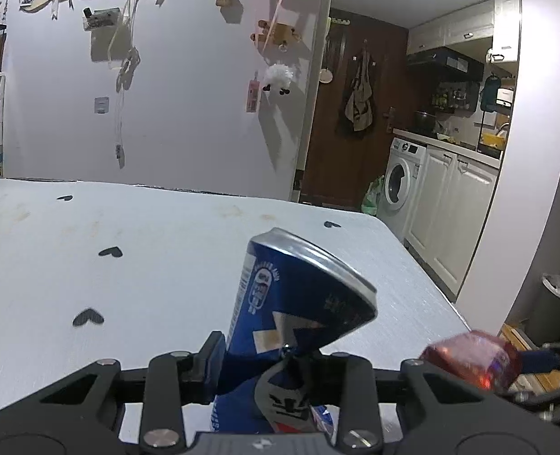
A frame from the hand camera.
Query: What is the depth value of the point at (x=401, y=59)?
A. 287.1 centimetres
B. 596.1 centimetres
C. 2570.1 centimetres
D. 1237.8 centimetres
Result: A
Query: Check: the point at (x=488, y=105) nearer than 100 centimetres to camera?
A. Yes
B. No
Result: B
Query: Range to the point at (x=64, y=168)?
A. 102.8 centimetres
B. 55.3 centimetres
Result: A
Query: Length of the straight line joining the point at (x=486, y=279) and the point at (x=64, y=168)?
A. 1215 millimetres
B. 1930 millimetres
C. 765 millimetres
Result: B
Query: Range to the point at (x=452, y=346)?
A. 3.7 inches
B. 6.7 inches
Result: B
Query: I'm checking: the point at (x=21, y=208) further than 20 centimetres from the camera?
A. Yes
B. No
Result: A
